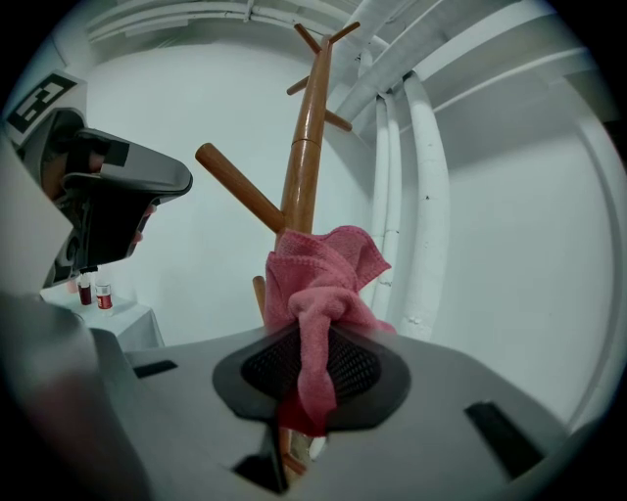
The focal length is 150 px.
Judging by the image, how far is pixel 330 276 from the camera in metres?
0.102

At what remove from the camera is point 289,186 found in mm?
130

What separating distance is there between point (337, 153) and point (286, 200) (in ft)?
2.617

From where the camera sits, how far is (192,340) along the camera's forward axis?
42.7 cm

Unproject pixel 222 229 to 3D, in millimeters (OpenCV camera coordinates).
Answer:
(-355, -81, 500)

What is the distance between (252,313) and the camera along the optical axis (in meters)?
0.532

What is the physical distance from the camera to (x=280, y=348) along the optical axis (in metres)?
0.074

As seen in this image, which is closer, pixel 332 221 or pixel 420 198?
pixel 420 198

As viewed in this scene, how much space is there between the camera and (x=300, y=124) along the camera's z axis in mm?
134

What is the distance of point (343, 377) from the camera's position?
0.243 feet

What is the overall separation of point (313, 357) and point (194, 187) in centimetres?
68.2

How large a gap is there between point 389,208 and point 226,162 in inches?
17.63

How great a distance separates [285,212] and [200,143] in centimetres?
71.6

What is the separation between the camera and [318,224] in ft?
2.274

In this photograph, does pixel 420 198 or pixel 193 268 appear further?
pixel 193 268

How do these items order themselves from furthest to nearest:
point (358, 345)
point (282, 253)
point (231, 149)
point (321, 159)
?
point (321, 159) → point (231, 149) → point (282, 253) → point (358, 345)

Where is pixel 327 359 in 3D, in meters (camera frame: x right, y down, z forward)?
(0.008, 0.077, 0.089)

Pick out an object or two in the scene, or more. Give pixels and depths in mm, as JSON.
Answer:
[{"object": "pole", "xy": [306, 136], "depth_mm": 131}, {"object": "cloth", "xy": [318, 285], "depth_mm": 101}]
